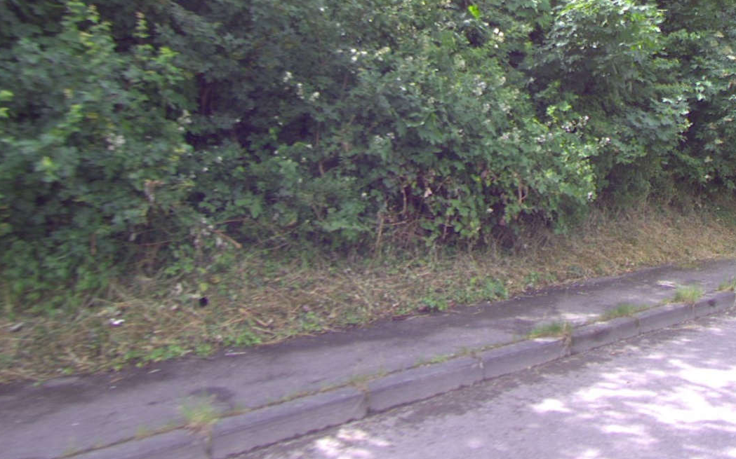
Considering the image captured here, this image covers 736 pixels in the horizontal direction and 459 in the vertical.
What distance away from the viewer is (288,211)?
6176 millimetres

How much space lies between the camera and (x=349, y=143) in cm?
633

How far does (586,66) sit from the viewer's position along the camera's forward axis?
27.3 ft

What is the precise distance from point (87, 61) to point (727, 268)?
297 inches

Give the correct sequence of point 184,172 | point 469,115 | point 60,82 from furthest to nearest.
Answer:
point 469,115
point 184,172
point 60,82

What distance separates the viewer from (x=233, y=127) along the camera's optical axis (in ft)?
24.6

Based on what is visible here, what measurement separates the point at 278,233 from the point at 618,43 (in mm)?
4995

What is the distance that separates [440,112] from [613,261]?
10.4 ft

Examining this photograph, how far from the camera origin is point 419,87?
23.1 ft

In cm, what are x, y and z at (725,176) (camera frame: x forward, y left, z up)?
(1276, -672, 96)

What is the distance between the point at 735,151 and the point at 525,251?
16.0 ft

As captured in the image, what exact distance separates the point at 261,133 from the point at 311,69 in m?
0.84

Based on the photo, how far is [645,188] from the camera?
34.4 feet

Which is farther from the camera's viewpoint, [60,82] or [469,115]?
[469,115]

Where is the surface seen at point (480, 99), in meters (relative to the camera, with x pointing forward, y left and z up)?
(7.72, -1.28, 1.41)

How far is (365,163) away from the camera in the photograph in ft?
22.2

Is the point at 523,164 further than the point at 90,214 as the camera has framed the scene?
Yes

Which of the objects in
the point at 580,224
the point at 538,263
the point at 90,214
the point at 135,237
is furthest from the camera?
the point at 580,224

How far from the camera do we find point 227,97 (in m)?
6.35

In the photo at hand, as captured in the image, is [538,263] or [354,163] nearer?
[354,163]

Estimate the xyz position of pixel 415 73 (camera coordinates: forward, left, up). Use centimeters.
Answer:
(710, -49, 155)

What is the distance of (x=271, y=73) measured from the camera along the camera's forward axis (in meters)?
6.09

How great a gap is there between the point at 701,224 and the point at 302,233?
735cm
